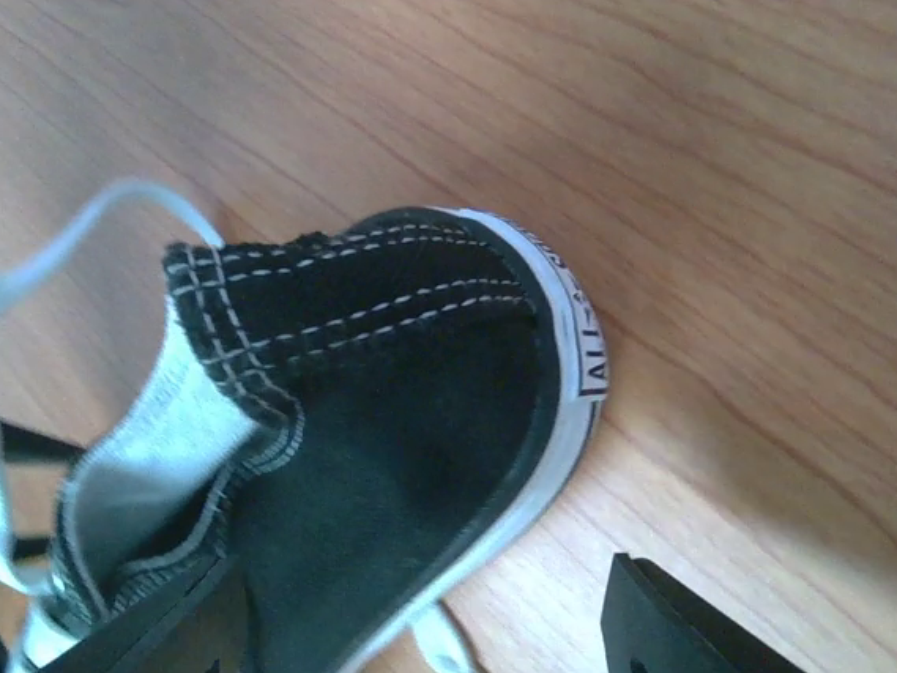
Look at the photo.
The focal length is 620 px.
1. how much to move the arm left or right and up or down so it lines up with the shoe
Left by 0.3 in and up by 1.0 in
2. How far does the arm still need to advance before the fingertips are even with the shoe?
0.6 in
